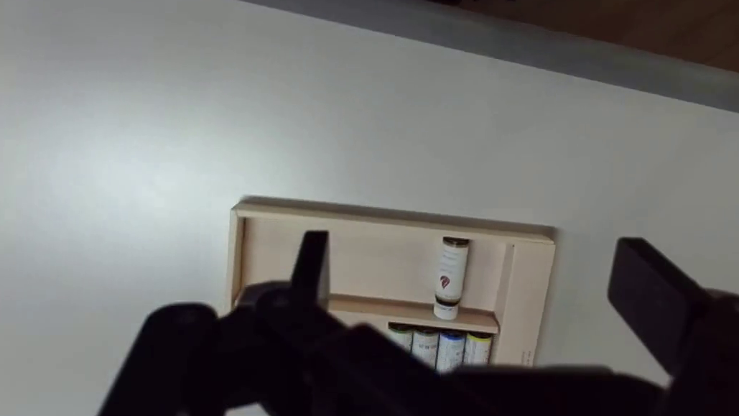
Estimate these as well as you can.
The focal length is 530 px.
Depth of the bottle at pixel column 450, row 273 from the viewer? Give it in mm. The camera is 477 millimeters from the bottle at pixel column 450, row 273.
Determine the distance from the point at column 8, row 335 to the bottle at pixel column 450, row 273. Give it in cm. That's roughly 42.0 centimeters.
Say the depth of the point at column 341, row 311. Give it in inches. About 19.3 inches from the camera.
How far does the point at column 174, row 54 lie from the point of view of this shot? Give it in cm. It's 44.6 centimeters away.
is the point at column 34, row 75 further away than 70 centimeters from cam No.
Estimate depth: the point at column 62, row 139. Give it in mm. 461 millimeters or so.
